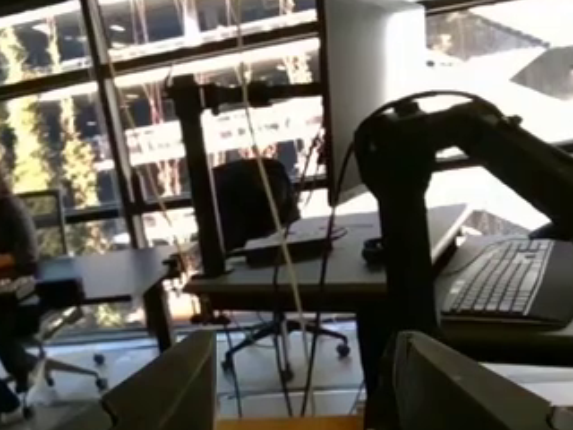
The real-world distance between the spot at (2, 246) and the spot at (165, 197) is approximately 1.02 m.
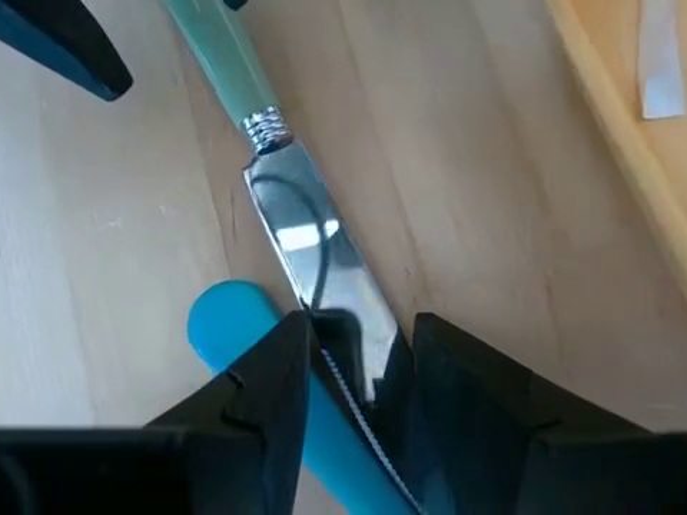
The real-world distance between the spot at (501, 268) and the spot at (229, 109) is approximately 0.08 m.
